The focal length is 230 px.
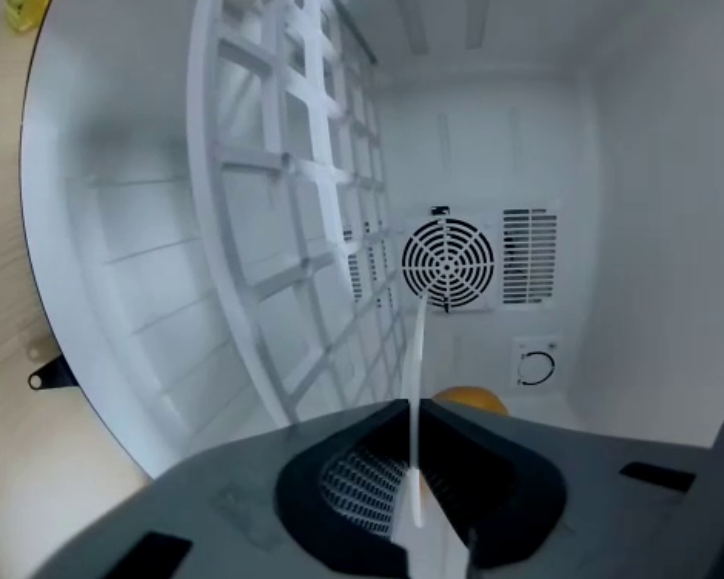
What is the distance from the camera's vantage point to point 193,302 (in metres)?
0.217

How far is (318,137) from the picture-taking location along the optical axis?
0.283 feet

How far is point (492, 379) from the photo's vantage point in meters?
0.206

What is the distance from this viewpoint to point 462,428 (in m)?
0.071

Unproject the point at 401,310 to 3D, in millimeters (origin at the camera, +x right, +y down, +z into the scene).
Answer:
(34, 18, 201)

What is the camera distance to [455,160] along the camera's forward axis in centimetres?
15.2

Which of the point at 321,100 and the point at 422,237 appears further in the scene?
the point at 422,237

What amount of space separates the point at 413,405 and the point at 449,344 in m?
0.121

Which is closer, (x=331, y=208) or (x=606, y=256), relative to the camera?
(x=331, y=208)

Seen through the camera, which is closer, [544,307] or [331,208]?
[331,208]

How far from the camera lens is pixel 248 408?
26.5 cm

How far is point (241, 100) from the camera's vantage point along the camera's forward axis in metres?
0.163

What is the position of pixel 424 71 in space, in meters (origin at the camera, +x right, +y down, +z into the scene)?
(0.040, -0.168, 0.133)

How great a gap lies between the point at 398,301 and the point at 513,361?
0.425 feet

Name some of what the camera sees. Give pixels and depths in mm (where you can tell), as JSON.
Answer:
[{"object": "round fan", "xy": [449, 262], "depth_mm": 175}, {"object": "white wire shelf", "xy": [287, 187]}]

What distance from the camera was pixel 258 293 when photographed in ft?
0.190

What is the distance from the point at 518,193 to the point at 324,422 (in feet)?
0.628

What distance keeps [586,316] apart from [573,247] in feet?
0.230
